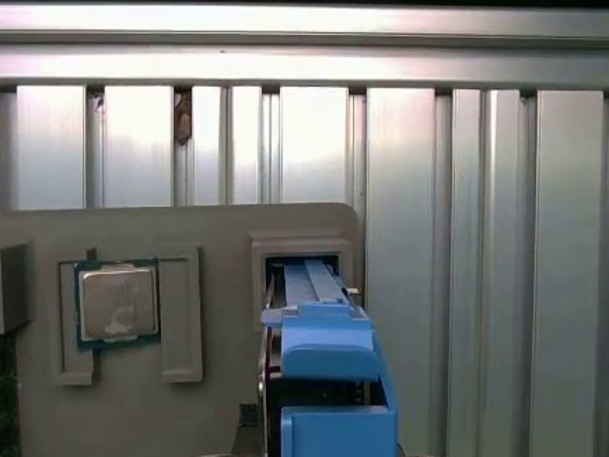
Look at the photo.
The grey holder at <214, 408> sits 249 mm from the camera.
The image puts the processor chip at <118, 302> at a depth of 235 mm.
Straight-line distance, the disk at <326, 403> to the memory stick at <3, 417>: 184 mm.
